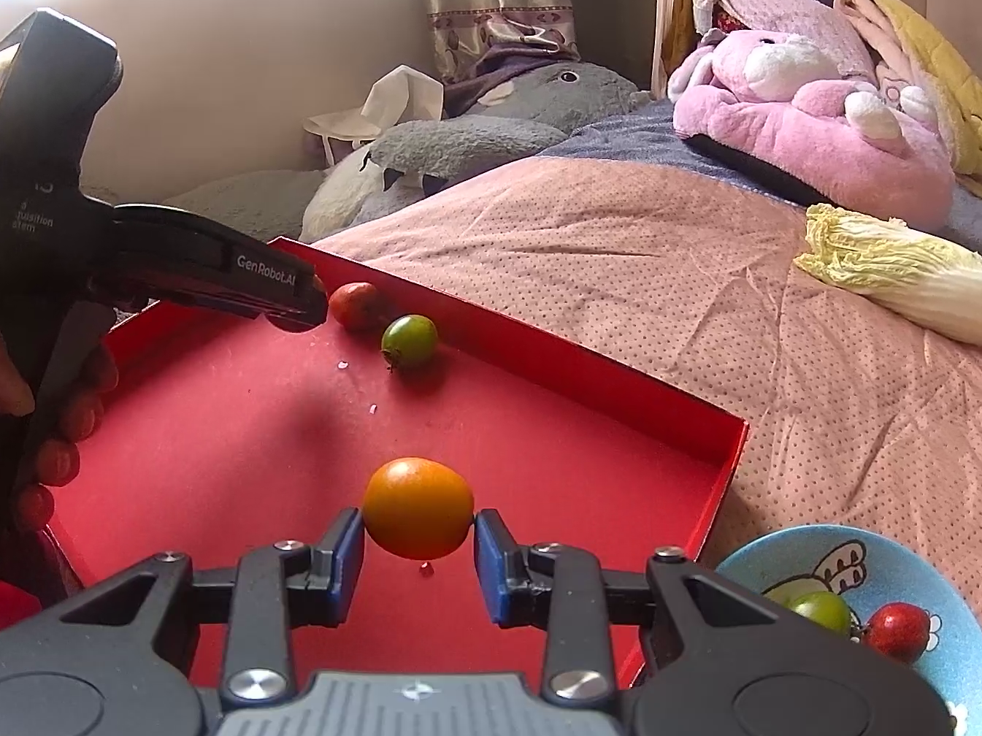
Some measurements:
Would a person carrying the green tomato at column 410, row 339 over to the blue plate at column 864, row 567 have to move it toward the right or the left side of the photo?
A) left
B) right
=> B
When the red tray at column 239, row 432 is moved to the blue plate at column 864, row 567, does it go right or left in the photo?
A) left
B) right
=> B
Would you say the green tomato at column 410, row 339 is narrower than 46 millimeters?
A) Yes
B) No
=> A
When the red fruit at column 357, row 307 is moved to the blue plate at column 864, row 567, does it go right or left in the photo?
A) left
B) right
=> B
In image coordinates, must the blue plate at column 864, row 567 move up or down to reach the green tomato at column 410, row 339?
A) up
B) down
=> A
